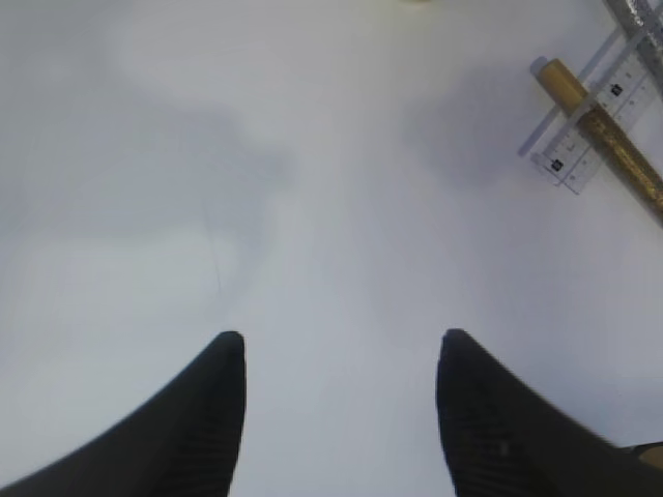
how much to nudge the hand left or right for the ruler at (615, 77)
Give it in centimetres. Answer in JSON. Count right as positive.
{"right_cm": 14.6}

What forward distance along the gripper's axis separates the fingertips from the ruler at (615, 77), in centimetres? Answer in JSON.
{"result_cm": 18.3}

